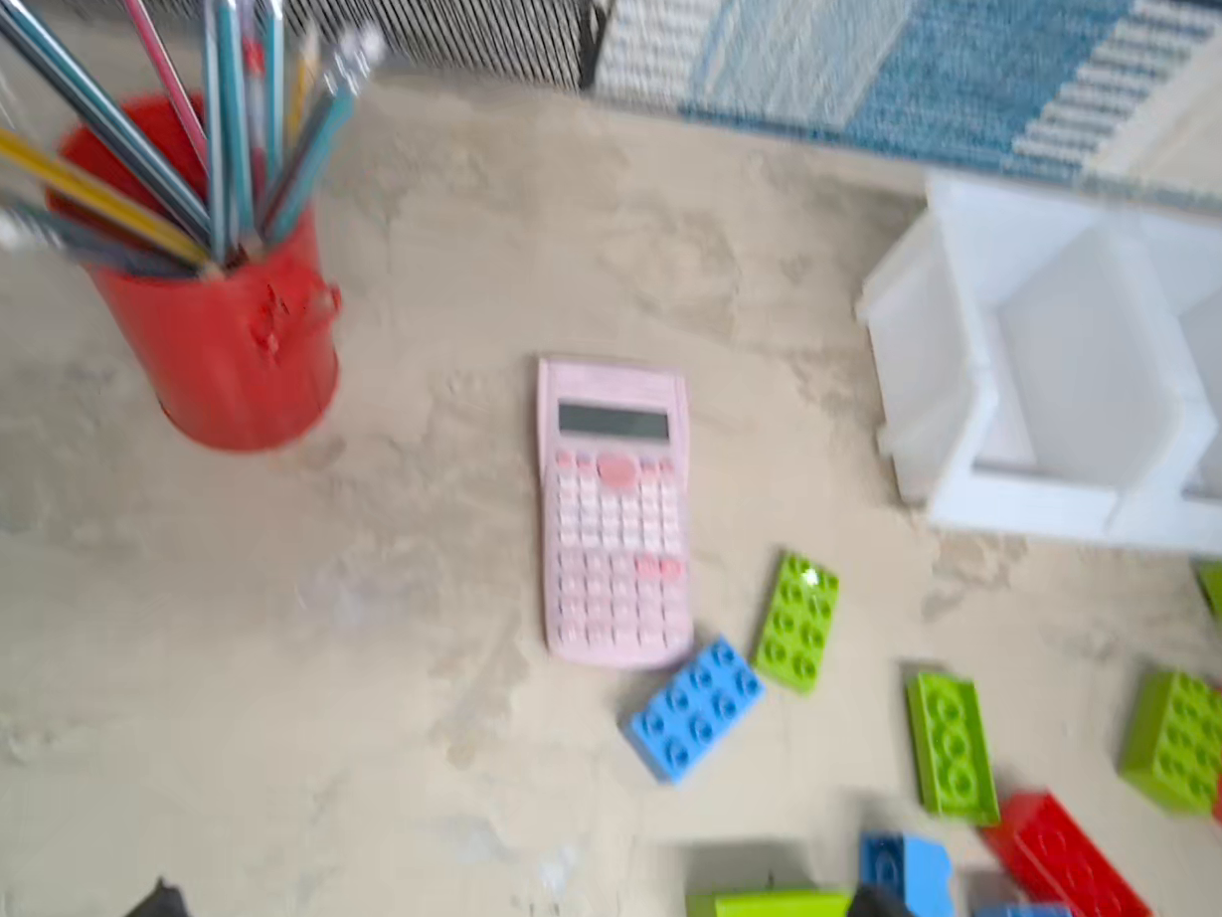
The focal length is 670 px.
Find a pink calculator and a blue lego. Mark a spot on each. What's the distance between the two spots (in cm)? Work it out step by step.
Pink calculator: pixel (609, 410), depth ~ 36.0 cm
Blue lego: pixel (702, 704), depth ~ 30.8 cm
Difference in the image plane ~ 14.0 cm
Depth difference = 36.0 - 30.8 = 5.2 cm
Total distance = sqrt(difference in the image plane**2 + depth difference**2) = sqrt(14.0**2 + 5.2**2) = 14.9 cm
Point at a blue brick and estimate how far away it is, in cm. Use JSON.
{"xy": [901, 861], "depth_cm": 29.3}
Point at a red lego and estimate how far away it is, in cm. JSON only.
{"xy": [1040, 844], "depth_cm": 30.6}
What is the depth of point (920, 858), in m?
0.286
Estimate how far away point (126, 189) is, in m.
0.269
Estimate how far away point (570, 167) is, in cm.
44.6
